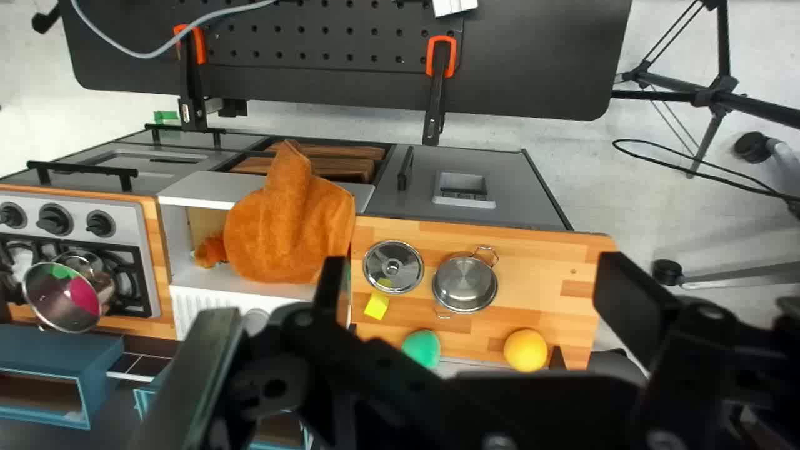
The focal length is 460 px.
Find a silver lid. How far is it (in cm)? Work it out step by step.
Pixel: (401, 279)
Endpoints: (363, 267), (424, 267)
Size in pixels = 424 - 363 = 61 px
Physical size ≈ 9.8 cm
Depth = focal length · physical size / size in pixels = 460 · 9.8 / 61 = 73.9 cm
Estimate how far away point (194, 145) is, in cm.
113.9
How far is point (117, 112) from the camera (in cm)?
136.4
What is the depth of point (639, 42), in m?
1.08
